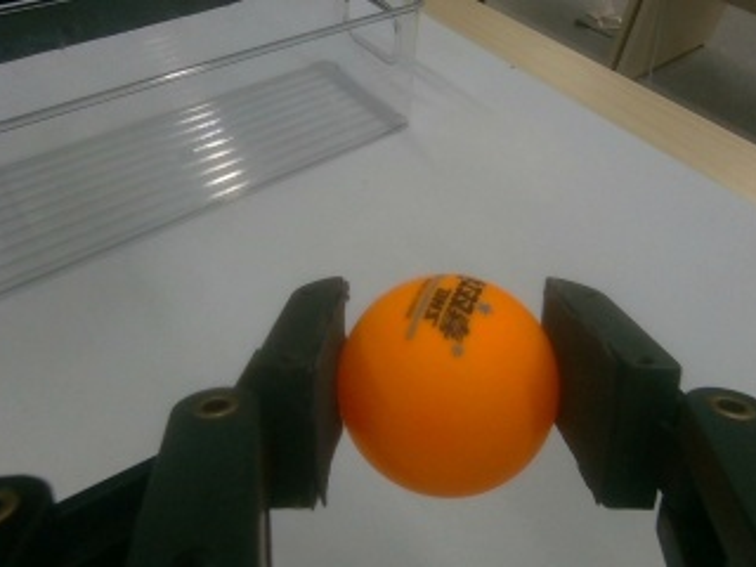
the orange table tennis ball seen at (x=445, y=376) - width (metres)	0.03
